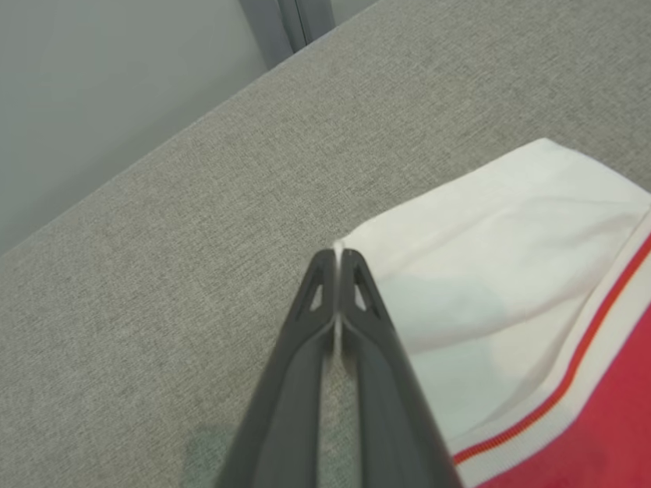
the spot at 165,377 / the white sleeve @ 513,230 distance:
0.161 meters
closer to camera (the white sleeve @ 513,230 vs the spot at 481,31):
the white sleeve @ 513,230
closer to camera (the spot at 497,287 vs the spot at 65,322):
the spot at 497,287
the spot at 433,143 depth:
0.182 meters
